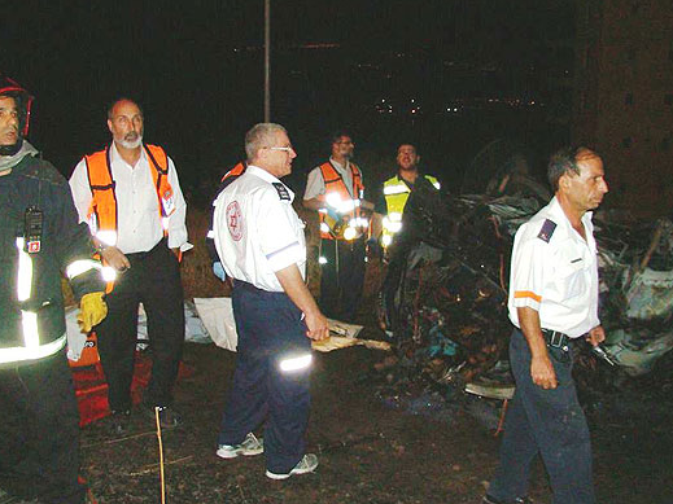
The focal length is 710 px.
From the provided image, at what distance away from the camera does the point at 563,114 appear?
747 centimetres

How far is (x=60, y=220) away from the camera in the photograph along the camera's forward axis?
3.46 m

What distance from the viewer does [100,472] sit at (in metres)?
4.09

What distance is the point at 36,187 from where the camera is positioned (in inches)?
133

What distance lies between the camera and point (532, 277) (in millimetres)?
3142

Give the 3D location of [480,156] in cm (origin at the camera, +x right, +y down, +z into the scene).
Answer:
(123, -82, 602)

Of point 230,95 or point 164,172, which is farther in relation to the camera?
point 230,95

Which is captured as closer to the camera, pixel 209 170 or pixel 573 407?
pixel 573 407

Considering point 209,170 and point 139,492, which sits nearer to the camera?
point 139,492

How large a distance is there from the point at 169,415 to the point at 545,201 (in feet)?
10.4

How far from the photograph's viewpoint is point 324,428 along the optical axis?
4.74 metres

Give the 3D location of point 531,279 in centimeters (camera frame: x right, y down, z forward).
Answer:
(86, 12, 315)

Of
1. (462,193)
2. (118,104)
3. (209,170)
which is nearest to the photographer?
(118,104)

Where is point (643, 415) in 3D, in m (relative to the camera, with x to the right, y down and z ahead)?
(2.09, 1.11, 4.81)

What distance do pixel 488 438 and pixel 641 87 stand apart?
3727mm

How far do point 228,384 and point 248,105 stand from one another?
1450cm

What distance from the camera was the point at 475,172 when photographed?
604cm

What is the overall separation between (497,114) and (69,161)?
30.0ft

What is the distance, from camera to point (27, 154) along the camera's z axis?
3405mm

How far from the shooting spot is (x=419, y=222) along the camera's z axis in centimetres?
557

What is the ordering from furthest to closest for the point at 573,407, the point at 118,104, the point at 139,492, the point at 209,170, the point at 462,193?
the point at 209,170
the point at 462,193
the point at 118,104
the point at 139,492
the point at 573,407

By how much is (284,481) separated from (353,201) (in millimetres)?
3577

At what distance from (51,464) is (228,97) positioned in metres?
16.4
